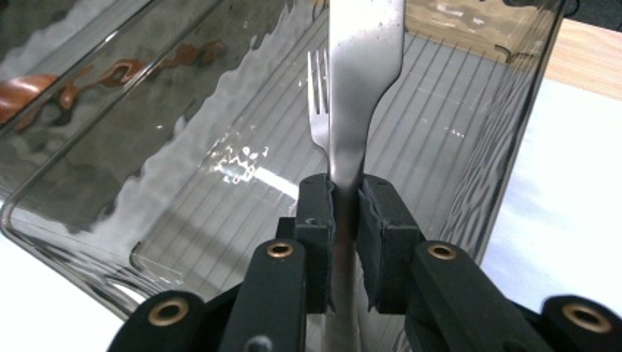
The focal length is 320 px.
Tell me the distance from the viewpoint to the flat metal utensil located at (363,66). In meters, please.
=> ~0.09m
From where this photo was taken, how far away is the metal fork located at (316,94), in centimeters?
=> ~22cm
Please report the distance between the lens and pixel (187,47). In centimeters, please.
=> ~16cm
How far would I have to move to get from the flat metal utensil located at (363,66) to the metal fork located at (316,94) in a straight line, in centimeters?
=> ~14cm
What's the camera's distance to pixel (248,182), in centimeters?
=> ~20cm
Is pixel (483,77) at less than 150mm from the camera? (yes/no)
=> No
